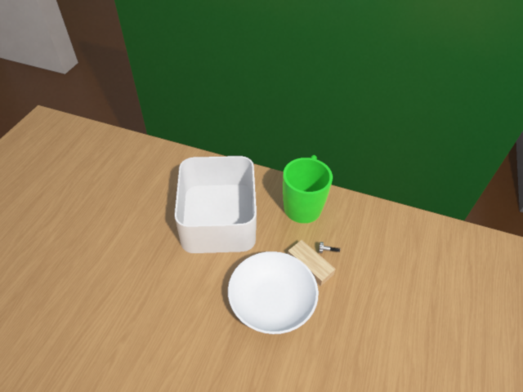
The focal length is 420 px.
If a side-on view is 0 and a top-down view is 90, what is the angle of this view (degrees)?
50
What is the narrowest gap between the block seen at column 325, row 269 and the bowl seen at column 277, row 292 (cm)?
1.1
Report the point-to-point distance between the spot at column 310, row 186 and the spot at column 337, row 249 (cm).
13.1
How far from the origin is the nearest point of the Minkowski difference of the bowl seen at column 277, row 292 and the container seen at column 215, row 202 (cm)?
3.1
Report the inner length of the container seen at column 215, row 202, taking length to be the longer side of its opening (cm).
14.5
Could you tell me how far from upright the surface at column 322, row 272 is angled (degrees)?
89
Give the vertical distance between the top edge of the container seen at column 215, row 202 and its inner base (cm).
7.3
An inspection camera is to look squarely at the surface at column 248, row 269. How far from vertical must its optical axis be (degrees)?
51
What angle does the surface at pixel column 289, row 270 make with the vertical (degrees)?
47
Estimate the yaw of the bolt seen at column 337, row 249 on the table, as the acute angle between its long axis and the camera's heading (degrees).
83
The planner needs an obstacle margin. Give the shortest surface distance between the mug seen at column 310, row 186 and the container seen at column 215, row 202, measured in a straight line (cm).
4.8
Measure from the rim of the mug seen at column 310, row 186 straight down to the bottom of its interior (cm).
8.5
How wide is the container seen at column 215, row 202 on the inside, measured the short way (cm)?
12.2
